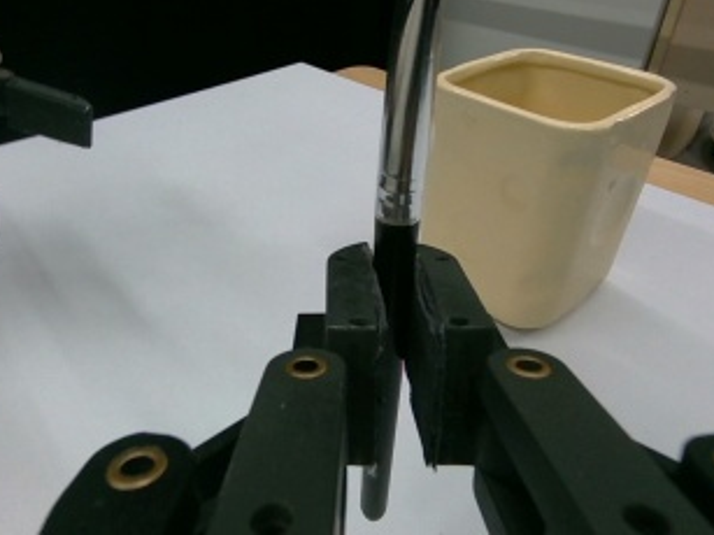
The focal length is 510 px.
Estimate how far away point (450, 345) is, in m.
0.077
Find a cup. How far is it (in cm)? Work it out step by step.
Location: (554, 101)
Edges: (502, 321), (564, 54)
Size in the image = √((564 - 502)² + (321 - 54)²) = 274 px
Physical size ≈ 13.4 cm
Distance = focal length × physical size / size in the image = 510 × 13.4 / 274 = 24.9 cm
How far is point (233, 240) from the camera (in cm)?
31.7
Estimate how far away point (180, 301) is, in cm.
27.2
